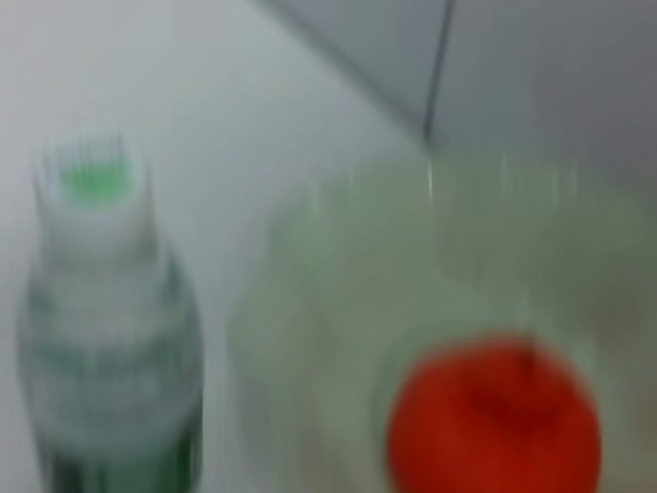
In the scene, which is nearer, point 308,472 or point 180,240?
point 308,472

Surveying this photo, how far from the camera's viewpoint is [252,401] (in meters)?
0.49

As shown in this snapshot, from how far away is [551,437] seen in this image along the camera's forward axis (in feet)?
1.35

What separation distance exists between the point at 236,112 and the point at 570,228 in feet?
0.75

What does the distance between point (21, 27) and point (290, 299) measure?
31.9 cm

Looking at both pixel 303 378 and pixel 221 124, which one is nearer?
pixel 303 378

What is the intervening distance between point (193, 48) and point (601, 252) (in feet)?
1.03

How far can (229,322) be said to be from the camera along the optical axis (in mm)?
524

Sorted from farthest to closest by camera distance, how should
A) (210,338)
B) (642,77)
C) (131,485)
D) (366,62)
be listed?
(366,62) > (210,338) > (642,77) > (131,485)

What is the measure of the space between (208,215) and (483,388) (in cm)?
21.0

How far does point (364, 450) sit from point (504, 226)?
0.415ft

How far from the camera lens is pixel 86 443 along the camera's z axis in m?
0.35

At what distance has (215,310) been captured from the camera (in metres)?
0.53

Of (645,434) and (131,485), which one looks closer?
(131,485)

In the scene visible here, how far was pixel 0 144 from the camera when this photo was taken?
1.974ft

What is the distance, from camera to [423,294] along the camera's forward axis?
509mm

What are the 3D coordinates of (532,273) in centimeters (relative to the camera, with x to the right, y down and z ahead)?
(9.8, 1.3, 50.5)

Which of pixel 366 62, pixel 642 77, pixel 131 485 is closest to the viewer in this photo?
pixel 131 485

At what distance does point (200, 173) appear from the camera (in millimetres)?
600

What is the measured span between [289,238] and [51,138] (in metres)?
0.18

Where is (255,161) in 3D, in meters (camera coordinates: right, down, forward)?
(-0.042, -0.049, 0.611)

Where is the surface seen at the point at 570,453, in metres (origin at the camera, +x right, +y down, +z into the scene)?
(0.094, 0.081, 0.412)

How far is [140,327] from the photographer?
330 millimetres
